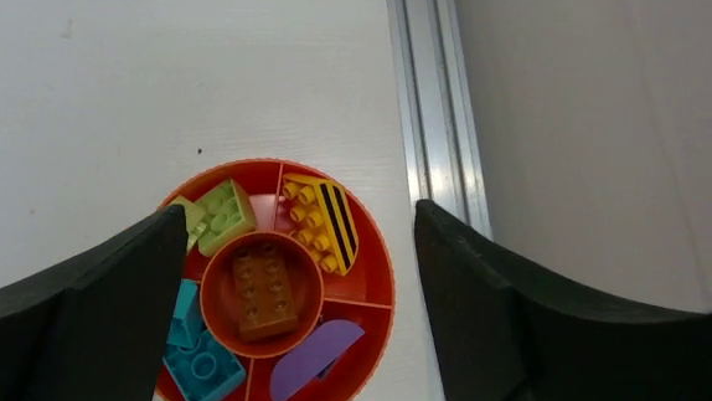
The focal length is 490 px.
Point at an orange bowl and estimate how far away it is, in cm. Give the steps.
Position in the image: (222, 307)
Edge pixels: (211, 333), (310, 258)
Size in pixels = √((310 − 211)² + (333 − 258)²) = 124 px
Actual size ≈ 6.2 cm
Depth = focal length × actual size ÷ size in pixels = 490 × 6.2 ÷ 124 = 24.5 cm
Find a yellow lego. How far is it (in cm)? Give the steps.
Position in the image: (324, 230)
Edge pixels: (311, 177), (333, 272)
Size in pixels = √((333 − 311)² + (272 − 177)²) = 98 px
Actual size ≈ 5.4 cm
Depth = focal length × actual size ÷ size in pixels = 490 × 5.4 ÷ 98 = 27.0 cm
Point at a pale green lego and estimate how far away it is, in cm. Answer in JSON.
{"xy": [228, 220], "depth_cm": 27.4}
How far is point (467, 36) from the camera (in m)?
0.438
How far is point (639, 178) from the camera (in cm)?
27.0
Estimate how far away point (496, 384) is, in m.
0.083
